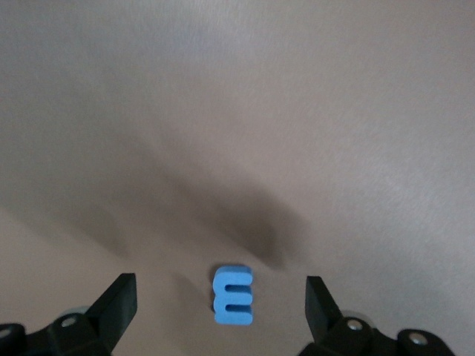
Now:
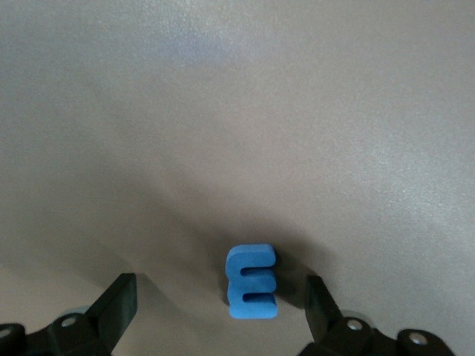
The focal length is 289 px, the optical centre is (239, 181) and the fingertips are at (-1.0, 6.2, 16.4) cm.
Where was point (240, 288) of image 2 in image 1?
[224, 300]
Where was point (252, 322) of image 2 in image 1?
[232, 327]
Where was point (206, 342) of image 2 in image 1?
[195, 340]
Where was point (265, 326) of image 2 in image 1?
[242, 331]
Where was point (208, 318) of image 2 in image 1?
[197, 321]
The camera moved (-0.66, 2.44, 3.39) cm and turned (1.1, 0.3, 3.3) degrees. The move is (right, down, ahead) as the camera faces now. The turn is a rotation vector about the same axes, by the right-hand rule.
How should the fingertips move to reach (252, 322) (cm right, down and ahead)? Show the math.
In image 1: (232, 327)
Lens distortion: small, but the shift is too small to rely on once the turn is undone
Estimated depth: about 14.9 cm
Right of the camera = (x - centre x) * depth / focal length = (252 - 239) * 14.9 / 289 = 0.7 cm
Down from the camera = (y - centre y) * depth / focal length = (322 - 181) * 14.9 / 289 = 7.3 cm
Offset = (right, down, depth) - fingertips = (0.7, 7.3, 14.9) - (-1.0, 6.2, 16.4) = (1.7, 1.1, -1.5) cm
Would closing now pinch that exact spot? maybe
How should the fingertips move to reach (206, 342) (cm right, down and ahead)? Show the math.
In image 1: (195, 340)
Lens distortion: small
Corrected for the turn = (195, 340) rotated by (-1.1, -0.3, -3.3) degrees = (202, 350)
Shift in y = 350 - 342 = 8 px, too small to triangulate
Estimated depth: about 15.3 cm
Right of the camera = (x - centre x) * depth / focal length = (206 - 239) * 15.3 / 289 = -1.7 cm
Down from the camera = (y - centre y) * depth / focal length = (342 - 181) * 15.3 / 289 = 8.5 cm
Offset = (right, down, depth) - fingertips = (-1.7, 8.5, 15.3) - (-1.0, 6.2, 16.4) = (-0.7, 2.3, -1.1) cm
Would closing now pinch that exact spot? no
